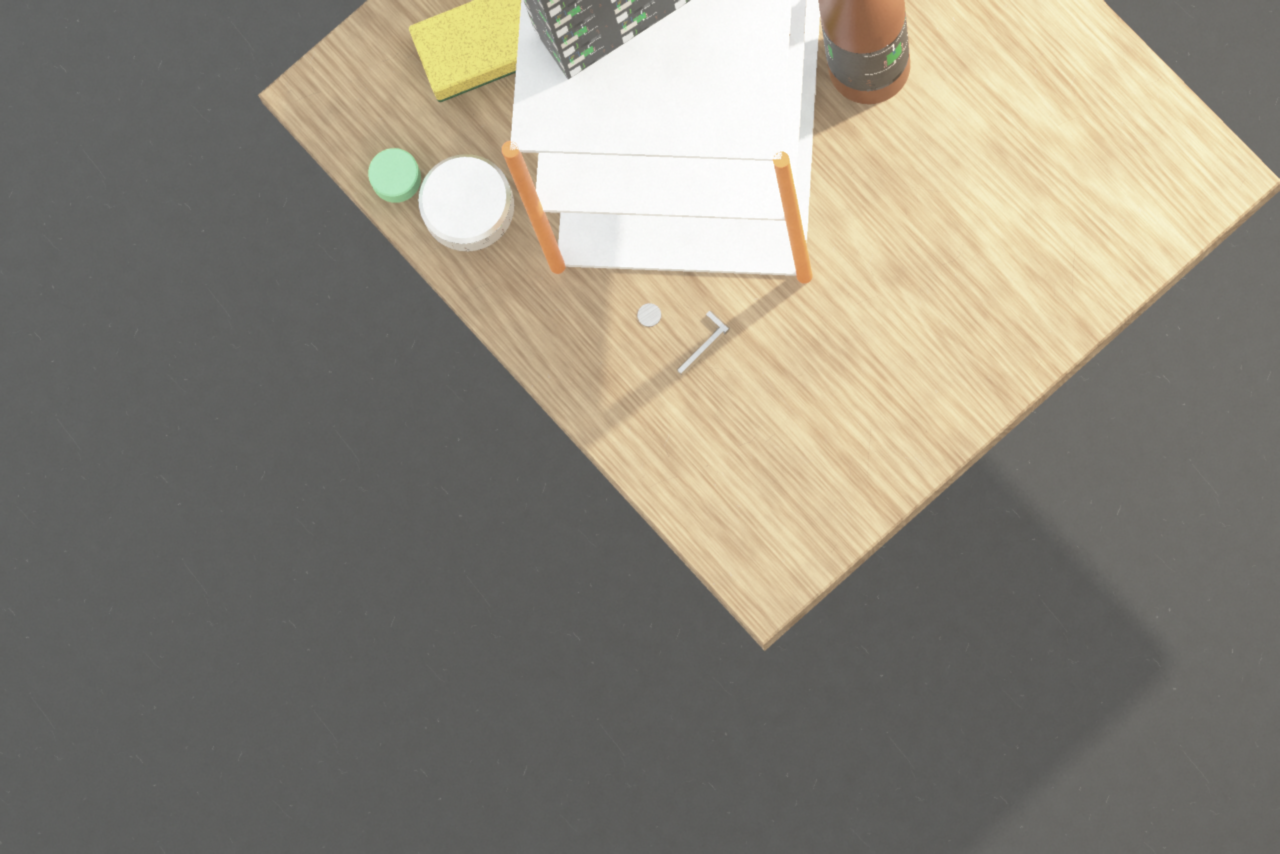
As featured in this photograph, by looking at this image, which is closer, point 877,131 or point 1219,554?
point 877,131

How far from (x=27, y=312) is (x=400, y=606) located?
538mm

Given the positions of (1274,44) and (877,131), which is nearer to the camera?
(877,131)

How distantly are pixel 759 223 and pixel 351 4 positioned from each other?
1017 millimetres

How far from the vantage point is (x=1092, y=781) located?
4.620 metres

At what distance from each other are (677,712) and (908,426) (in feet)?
2.617

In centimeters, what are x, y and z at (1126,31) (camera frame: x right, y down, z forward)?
(44.6, -36.3, 403.5)

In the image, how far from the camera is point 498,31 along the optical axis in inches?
159.56

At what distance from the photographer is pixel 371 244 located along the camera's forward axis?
4.827 meters

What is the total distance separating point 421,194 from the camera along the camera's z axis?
4.024m

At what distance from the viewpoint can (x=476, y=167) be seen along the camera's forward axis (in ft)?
13.202

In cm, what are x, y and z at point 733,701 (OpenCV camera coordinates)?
(9.9, 29.2, 467.4)

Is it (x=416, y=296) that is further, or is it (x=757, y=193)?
(x=416, y=296)

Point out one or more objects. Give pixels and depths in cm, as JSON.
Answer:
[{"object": "cylinder", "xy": [394, 175], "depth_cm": 404.1}, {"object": "coin", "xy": [649, 315], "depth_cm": 401.1}]

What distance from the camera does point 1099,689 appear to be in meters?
4.642

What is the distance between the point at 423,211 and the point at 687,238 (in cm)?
24.3

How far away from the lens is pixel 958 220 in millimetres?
4008

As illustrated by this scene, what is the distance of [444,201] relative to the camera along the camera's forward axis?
401.9cm
